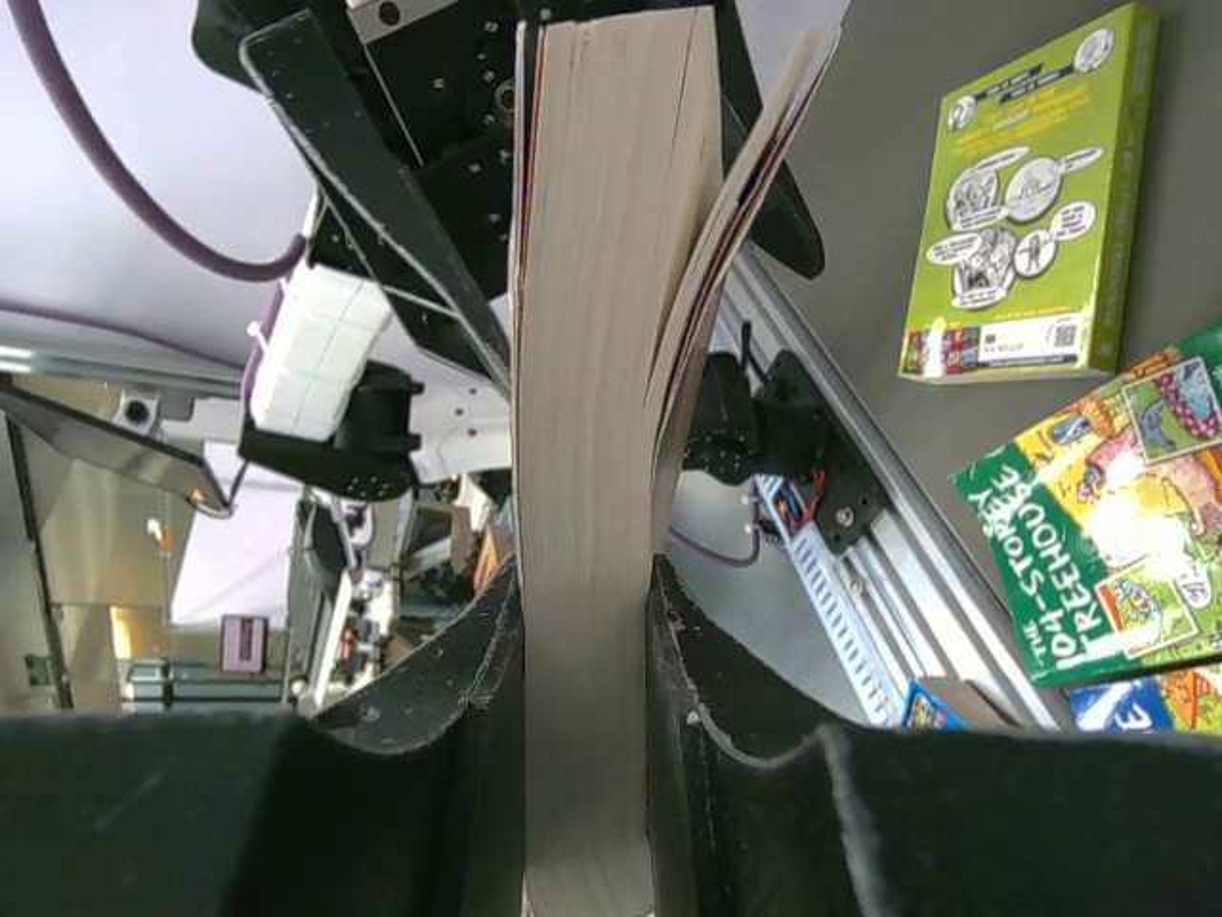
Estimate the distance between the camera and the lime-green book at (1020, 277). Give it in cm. 43.6
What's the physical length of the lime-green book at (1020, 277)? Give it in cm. 19.5
